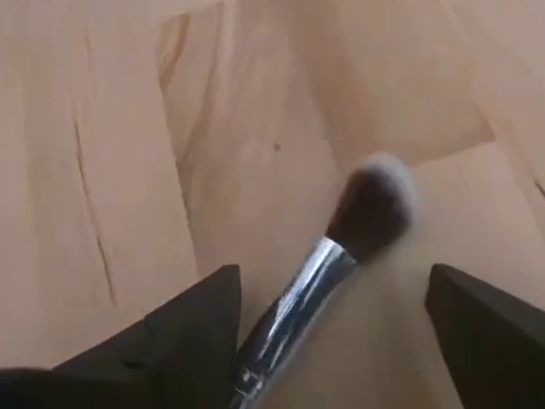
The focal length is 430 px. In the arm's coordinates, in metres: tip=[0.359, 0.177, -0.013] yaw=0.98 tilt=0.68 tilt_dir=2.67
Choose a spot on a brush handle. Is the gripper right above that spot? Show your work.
Brush handle: pixel (279, 332)
Spot straight below the gripper: (341, 283)
Gap right in the picture ≈ -0.015 m
Gap up in the picture ≈ -0.012 m
Picture right, in the arm's axes = (cos(yaw), sin(yaw)) = (cos(0.98), sin(0.98)) = (0.557, 0.830)
Picture up, in the arm's axes = (-sin(yaw), cos(yaw)) = (-0.830, 0.557)
Move = gap right × picture right + gap up × picture up = -0.015 × (0.557, 0.830) + (-0.012) × (-0.830, 0.557) = (0.002, -0.019) m
Target = tip + move = (0.359, 0.177) + (0.002, -0.019) = (0.361, 0.158) m
Length of the move = √(0.002² + (-0.019)²) = 0.019 m
Lined up (within 0.02 m)? 0.019 < 0.02, so yes
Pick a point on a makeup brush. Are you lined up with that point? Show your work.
Makeup brush: pixel (375, 213)
Spot straight below the gripper: (341, 283)
Gap right in the picture ≈ 0.009 m
Gap up in the picture ≈ 0.018 m
Picture right, in the arm's axes = (cos(yaw), sin(yaw)) = (cos(0.98), sin(0.98)) = (0.557, 0.830)
Picture up, in the arm's axes = (-sin(yaw), cos(yaw)) = (-0.830, 0.557)
Move = gap right × picture right + gap up × picture up = 0.009 × (0.557, 0.830) + 0.018 × (-0.830, 0.557) = (-0.010, 0.017) m
Target = tip + move = (0.359, 0.177) + (-0.010, 0.017) = (0.349, 0.194) m
Length of the move = √((-0.010)² + 0.017²) = 0.01972 m
Lined up (within 0.02 m)? 0.01972 < 0.02, so yes
